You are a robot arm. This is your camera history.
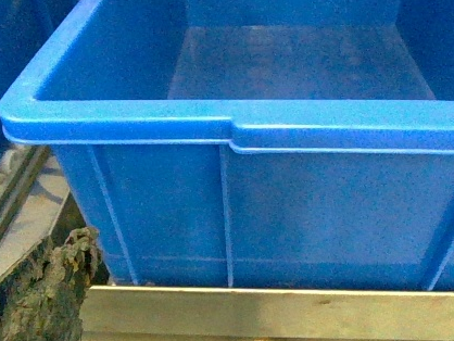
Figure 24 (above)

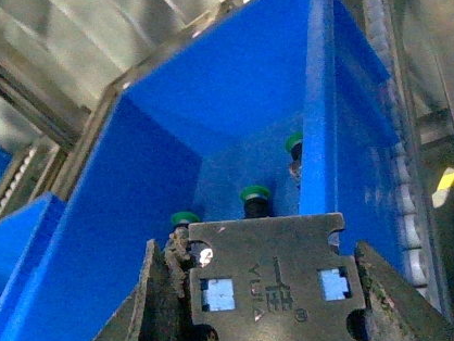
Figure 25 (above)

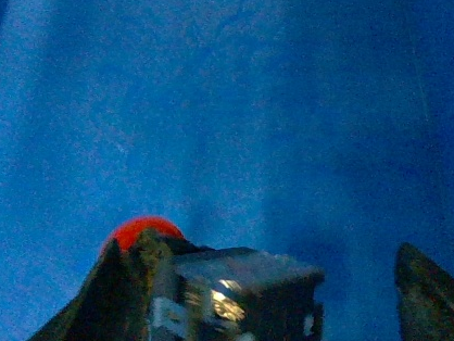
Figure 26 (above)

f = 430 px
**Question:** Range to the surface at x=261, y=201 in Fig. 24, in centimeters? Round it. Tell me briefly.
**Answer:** Somewhere near 24 cm.

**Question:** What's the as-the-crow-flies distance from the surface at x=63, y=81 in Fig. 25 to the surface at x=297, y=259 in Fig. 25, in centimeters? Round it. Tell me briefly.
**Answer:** About 145 cm.

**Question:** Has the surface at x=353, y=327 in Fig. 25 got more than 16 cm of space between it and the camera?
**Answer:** No

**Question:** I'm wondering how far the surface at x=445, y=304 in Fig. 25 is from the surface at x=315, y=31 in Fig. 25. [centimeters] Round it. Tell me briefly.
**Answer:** I get 24 cm.

